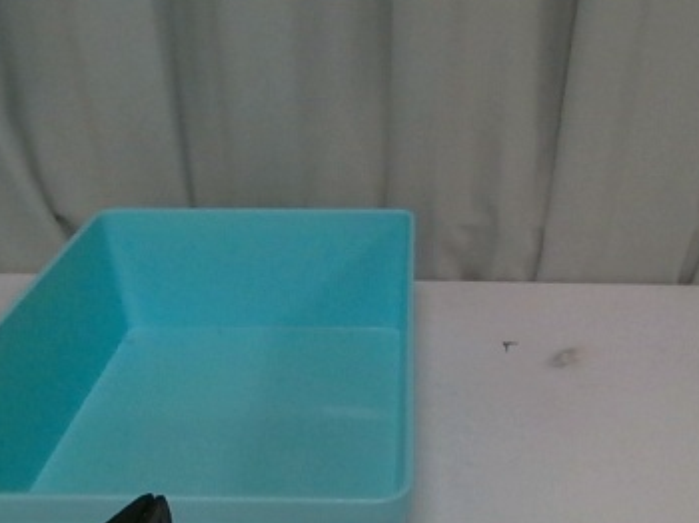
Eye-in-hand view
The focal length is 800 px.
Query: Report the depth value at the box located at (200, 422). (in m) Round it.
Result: about 0.53 meters
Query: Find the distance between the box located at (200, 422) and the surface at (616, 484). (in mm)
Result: about 269 millimeters
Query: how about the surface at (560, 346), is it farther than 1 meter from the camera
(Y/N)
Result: N
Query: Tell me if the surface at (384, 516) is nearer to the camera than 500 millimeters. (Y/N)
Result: Y
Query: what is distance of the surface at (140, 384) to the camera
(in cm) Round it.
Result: about 57 centimeters
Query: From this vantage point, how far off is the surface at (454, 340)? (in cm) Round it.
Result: about 63 centimeters
